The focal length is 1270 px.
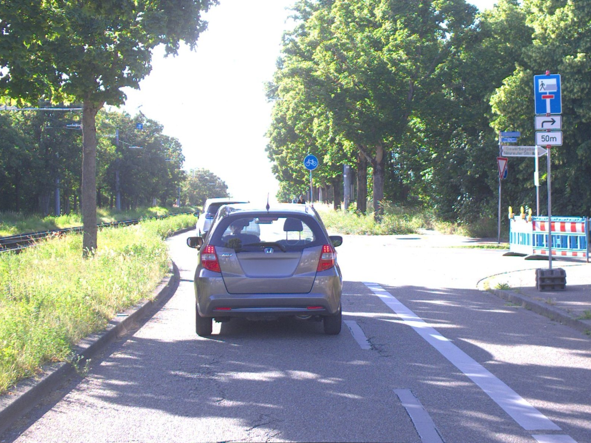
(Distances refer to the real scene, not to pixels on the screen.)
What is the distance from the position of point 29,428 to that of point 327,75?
42199 millimetres

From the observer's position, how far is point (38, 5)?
1580 cm

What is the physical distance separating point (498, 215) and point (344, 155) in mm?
15504

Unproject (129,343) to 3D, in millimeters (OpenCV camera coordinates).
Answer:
(-1808, 1321, 13779)

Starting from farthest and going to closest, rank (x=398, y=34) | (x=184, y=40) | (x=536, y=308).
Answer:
(x=398, y=34), (x=184, y=40), (x=536, y=308)

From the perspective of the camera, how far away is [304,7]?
199ft

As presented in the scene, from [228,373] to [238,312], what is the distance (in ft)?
6.33

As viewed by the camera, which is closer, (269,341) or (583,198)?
(269,341)

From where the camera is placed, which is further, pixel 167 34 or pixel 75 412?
pixel 167 34

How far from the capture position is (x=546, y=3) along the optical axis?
5100 cm

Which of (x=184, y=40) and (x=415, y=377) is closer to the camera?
(x=415, y=377)

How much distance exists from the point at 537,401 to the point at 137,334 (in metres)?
6.16

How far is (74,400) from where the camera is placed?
986 centimetres

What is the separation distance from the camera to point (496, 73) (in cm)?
4747

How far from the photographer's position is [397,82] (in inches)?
1967

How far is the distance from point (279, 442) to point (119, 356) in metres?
4.79

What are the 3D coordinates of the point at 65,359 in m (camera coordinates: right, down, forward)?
(-1.99, 1.19, 10.97)

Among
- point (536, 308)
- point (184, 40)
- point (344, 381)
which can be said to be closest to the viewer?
point (344, 381)

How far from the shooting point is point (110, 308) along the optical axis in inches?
610

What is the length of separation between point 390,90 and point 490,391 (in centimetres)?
4041

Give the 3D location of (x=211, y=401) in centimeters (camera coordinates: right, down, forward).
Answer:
(-65, 139, 987)

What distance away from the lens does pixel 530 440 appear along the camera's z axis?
8375 millimetres

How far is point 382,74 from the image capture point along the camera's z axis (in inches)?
1922
